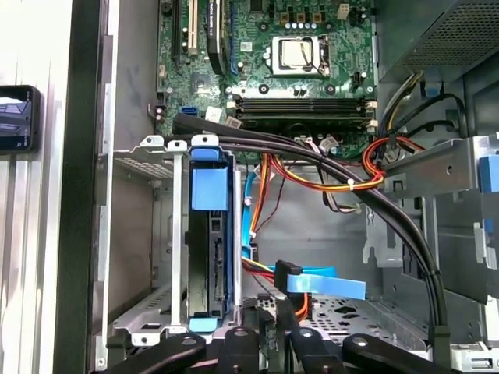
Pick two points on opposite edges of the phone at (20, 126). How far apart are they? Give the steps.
Actual size ≈ 7.8 cm
Endpoints: (20, 86), (20, 153)
Apparent size = 153 - 86 = 67 px
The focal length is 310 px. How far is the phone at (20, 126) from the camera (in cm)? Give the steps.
Depth = focal length · actual size / apparent size = 310 · 7.8 / 67 = 36.1 cm
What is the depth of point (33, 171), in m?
0.356
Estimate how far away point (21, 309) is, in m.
0.342
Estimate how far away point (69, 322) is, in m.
0.171
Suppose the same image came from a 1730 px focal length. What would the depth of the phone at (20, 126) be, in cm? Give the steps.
Depth = focal length · actual size / apparent size = 1730 · 7.8 / 67 = 201.4 cm
